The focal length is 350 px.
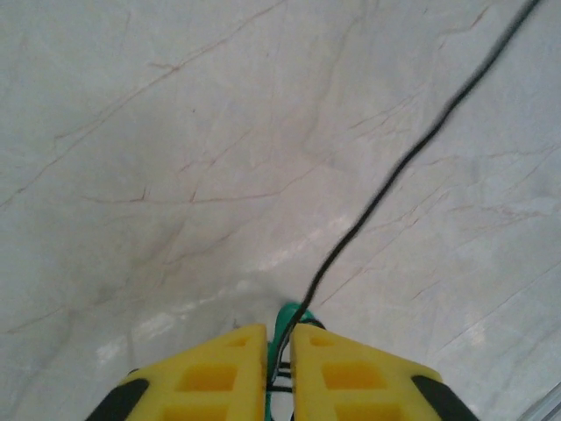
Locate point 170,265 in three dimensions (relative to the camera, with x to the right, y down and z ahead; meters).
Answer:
(-0.034, 0.017, 0.110)

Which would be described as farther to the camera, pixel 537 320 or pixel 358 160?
pixel 537 320

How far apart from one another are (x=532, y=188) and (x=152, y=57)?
7.38 inches

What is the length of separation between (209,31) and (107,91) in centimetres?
3.5

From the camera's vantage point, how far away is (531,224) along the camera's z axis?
18.1 centimetres

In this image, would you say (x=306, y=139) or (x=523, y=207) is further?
(x=523, y=207)

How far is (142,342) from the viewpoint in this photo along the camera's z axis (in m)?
0.111

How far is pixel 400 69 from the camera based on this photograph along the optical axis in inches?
5.11

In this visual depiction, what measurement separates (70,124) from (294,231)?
0.077 m

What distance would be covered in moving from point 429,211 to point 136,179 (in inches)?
4.69

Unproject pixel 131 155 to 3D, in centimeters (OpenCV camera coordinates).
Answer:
(-4.2, -1.6, 10.0)

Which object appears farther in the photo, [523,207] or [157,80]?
[523,207]

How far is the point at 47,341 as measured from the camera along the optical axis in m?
0.100

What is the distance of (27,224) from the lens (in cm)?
9.3

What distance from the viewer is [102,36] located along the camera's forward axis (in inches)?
3.59

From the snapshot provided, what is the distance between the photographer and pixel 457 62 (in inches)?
5.52

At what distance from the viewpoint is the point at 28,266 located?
95mm
